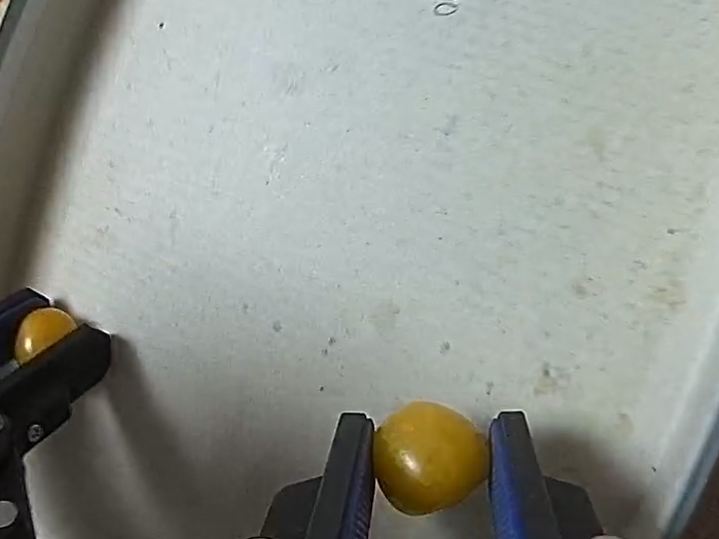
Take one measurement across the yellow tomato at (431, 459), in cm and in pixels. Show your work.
True size ≈ 2.2 cm
Opposite edges: (417, 401), (444, 510)
Size in the image = √((444 − 417)² + (510 − 401)²) = 112 px
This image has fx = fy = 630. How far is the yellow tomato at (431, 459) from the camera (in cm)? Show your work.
Depth = focal length × true size / size in the image = 630 × 2.2 / 112 = 12.4 cm
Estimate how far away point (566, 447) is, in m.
0.136
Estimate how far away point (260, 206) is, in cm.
15.6
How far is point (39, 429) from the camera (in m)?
0.133
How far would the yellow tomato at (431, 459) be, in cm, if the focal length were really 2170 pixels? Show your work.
Depth = focal length × true size / size in the image = 2170 × 2.2 / 112 = 42.6 cm
